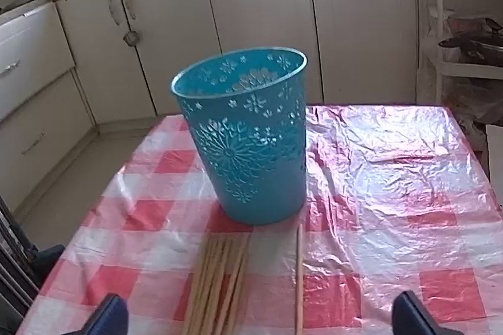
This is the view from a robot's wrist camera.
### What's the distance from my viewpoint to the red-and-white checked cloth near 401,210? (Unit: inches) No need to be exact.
Somewhere near 14 in.

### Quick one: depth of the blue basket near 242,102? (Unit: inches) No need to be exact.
Roughly 11 in.

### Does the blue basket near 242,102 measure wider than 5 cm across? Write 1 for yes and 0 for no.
1

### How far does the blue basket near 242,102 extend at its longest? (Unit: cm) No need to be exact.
around 19 cm

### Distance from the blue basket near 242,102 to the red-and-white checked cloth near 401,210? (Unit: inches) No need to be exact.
roughly 8 in

